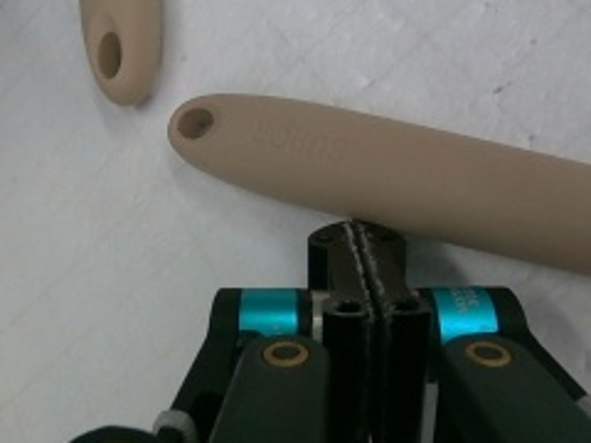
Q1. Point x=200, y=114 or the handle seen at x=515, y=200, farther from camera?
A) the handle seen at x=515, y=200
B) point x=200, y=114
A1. B) point x=200, y=114

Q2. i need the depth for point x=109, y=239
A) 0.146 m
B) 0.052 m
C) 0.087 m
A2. A) 0.146 m

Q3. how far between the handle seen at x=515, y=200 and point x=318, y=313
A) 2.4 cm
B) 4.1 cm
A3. B) 4.1 cm

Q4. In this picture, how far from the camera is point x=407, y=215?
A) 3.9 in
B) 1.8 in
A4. A) 3.9 in

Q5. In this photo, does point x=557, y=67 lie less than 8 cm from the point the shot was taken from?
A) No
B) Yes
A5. A) No

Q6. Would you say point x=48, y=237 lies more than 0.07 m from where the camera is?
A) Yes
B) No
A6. A) Yes

